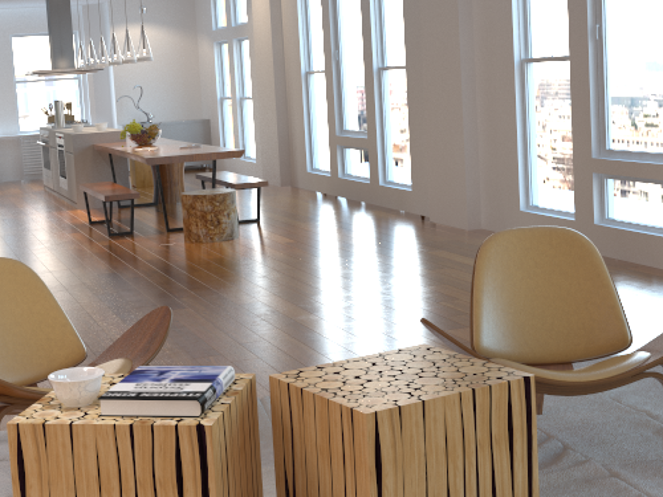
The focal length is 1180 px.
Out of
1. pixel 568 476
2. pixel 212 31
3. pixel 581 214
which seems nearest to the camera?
pixel 568 476

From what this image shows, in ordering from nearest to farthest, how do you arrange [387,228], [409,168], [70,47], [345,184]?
[387,228]
[409,168]
[345,184]
[70,47]

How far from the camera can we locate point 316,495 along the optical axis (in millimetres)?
3209

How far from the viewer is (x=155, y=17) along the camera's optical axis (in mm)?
17052

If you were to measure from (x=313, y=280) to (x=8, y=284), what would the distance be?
137 inches

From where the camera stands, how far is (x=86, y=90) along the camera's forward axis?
1736 cm

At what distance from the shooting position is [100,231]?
424 inches

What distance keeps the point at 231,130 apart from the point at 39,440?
1361 cm

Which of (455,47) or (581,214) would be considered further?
(455,47)

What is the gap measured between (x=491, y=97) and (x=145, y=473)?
6.74 m

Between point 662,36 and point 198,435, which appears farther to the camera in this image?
point 662,36

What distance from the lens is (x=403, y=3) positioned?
34.5 ft

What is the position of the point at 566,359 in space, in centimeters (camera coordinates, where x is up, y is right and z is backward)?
(-39, 83, -426)

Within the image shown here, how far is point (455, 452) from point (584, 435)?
1366 mm

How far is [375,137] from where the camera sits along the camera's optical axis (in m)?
11.4

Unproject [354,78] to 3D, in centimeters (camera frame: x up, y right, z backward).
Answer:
(173, 23, -1198)

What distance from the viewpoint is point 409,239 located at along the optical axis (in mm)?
9269

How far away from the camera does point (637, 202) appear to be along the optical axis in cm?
777

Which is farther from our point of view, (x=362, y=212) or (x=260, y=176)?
(x=260, y=176)

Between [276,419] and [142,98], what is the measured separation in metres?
14.3

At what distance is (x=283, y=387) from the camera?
329 cm

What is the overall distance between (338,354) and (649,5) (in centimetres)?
327

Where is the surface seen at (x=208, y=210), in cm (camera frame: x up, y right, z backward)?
(32, -101, -962)
